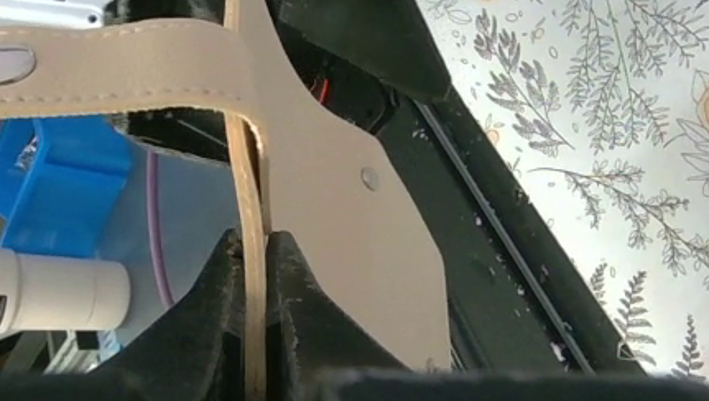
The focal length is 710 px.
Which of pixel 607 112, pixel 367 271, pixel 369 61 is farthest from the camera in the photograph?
pixel 607 112

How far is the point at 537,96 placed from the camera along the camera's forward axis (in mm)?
423

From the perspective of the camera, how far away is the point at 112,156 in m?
0.784

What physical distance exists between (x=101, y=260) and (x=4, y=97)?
722mm

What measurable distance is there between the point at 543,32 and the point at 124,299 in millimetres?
536

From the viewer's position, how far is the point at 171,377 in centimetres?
7.4

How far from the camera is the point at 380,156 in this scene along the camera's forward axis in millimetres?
218

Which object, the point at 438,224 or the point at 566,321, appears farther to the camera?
the point at 438,224

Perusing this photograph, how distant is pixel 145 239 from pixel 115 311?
0.085m

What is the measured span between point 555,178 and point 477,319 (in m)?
0.095

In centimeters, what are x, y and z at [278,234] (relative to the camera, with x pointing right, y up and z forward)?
(-1.5, -0.6, 13.9)

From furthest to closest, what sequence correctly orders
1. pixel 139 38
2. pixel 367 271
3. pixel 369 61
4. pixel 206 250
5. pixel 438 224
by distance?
pixel 206 250
pixel 438 224
pixel 369 61
pixel 367 271
pixel 139 38

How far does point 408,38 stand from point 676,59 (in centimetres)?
17.5

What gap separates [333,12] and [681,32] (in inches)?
7.69

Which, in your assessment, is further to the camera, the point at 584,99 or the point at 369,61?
the point at 584,99

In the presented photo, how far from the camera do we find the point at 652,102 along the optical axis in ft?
1.229

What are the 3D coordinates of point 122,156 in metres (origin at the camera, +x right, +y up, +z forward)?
(-0.269, 0.050, 0.796)

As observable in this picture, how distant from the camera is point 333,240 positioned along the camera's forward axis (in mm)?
177

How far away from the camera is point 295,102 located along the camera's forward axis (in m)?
0.171

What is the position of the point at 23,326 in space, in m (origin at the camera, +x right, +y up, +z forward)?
(-0.335, -0.128, 0.691)

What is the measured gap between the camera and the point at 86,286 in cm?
73.1

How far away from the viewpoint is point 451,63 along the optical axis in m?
0.472
